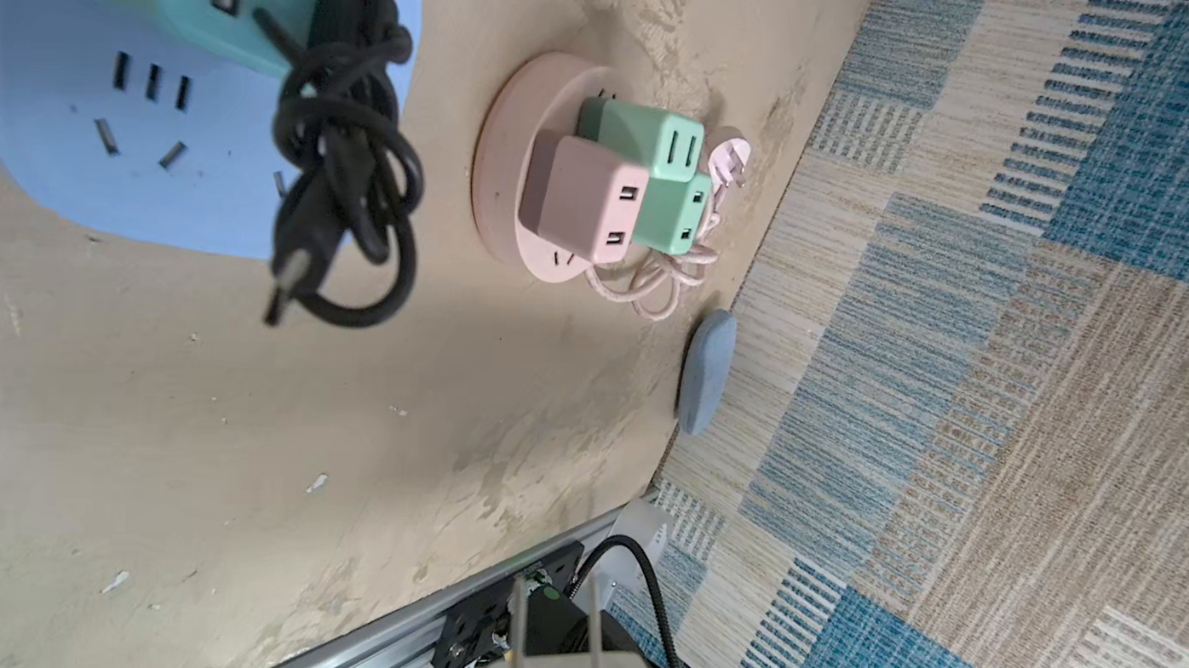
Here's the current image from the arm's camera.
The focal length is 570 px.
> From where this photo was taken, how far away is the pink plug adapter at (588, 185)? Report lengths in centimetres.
Approximately 24.7 centimetres.
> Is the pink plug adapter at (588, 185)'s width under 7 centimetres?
Yes.
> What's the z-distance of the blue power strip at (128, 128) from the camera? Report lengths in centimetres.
That's 14.1 centimetres.
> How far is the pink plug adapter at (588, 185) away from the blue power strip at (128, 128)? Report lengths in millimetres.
Approximately 159 millimetres.
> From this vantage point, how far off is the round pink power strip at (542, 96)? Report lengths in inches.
It's 9.9 inches away.
